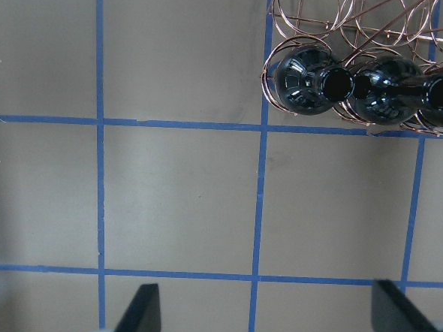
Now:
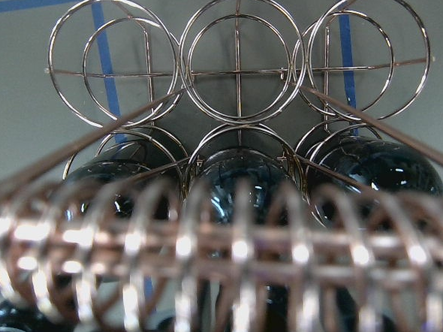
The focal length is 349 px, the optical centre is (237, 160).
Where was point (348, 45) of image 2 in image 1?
[436, 23]
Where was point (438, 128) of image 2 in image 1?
out of view
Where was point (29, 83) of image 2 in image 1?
[215, 12]
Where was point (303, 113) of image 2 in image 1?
hidden
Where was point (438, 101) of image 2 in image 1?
out of view
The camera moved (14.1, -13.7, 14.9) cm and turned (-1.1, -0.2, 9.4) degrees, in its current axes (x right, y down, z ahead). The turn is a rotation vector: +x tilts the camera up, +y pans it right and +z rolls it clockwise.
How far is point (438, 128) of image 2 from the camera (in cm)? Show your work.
Same point in image 1: out of view, so can't triangulate
Depth by eye ≈ 35.9 cm
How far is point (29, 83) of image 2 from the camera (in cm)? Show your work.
Same point in image 1: (215, 12)
Lens distortion: small
With the camera's turn undone = (215, 12) rotated by (1.1, 0.2, -9.4) degrees = (191, 10)
Disparity in x = 191 - 29 = 162 px
Pixels from centre = 191 - 237 = -46 px
Depth = (focal length · move right - pixels from centre · move ahead) / disparity = (349 · 14.1 - (-46) · 14.9) / 162 = (4920.9 - (-685.4)) / 162 = 5606.3 / 162 = 34.6 cm
